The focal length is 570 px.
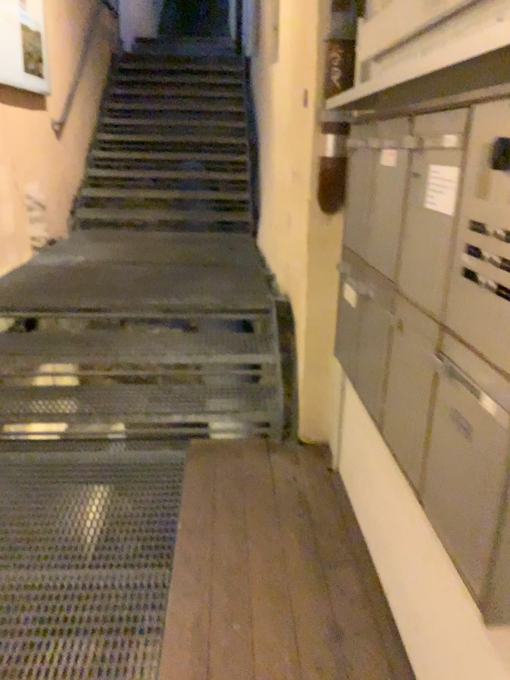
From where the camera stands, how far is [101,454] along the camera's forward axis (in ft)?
8.09

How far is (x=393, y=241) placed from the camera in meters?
1.40

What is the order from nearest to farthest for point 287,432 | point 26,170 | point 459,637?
point 459,637
point 287,432
point 26,170

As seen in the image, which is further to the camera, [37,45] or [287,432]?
[37,45]

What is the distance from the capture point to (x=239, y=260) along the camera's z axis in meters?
4.16

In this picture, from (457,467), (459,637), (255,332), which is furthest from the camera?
(255,332)

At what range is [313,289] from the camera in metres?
2.37

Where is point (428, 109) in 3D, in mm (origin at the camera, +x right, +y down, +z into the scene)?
(361, -465, 1182)

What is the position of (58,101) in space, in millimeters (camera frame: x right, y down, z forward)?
(-1572, -1862, 4574)

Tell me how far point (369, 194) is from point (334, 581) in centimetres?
118

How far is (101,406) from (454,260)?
1.96 metres

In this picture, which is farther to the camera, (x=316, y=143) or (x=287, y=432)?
(x=287, y=432)

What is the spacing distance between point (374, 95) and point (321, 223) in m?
0.75

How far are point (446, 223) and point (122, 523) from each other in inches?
61.7

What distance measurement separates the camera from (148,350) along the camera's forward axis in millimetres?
2830

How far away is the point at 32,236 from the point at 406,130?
343 centimetres

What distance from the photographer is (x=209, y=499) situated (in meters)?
2.18

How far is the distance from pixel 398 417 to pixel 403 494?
0.87ft

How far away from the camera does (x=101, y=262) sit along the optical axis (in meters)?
3.88

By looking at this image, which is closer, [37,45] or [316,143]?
[316,143]

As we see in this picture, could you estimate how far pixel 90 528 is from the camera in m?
2.01

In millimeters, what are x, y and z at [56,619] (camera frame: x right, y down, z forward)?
(-566, 818, 1625)

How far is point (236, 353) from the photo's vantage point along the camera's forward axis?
2840 millimetres
